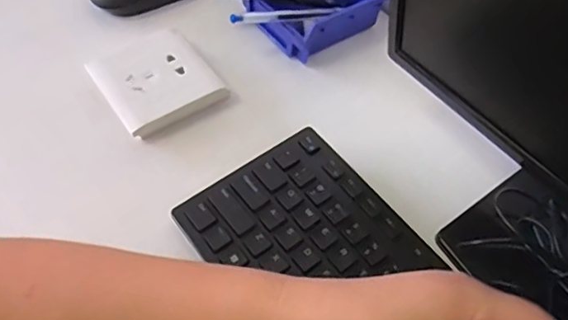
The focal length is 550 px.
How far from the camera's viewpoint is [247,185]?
39.9 centimetres

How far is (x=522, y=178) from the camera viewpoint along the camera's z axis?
425mm

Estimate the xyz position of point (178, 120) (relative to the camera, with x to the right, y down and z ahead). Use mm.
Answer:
(-86, -33, 451)

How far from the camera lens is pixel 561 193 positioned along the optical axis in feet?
1.384

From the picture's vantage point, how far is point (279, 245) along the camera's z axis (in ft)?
1.222

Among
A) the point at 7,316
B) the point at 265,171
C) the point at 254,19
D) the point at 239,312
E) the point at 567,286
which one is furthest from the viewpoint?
the point at 254,19

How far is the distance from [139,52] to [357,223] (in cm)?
23.8

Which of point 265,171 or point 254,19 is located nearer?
point 265,171

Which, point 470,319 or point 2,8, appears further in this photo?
point 2,8

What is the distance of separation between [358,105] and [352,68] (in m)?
0.040

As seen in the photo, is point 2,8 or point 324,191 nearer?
point 324,191

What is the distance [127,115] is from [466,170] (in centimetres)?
26.4

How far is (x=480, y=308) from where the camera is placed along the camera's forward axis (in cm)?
23.4

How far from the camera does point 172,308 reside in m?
0.277

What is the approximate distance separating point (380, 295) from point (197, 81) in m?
0.268

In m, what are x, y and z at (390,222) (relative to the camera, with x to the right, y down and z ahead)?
(0.073, 0.043, 0.383)

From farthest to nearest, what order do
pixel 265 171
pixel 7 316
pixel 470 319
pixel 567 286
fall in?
pixel 265 171 → pixel 567 286 → pixel 7 316 → pixel 470 319

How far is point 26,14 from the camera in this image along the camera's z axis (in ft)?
1.716

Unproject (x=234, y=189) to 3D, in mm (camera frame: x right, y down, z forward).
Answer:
(-35, 21, 400)

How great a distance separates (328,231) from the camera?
1.249 ft

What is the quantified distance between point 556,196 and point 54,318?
35.7 centimetres

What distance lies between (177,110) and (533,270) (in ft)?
0.929

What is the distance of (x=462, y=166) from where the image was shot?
0.432 metres
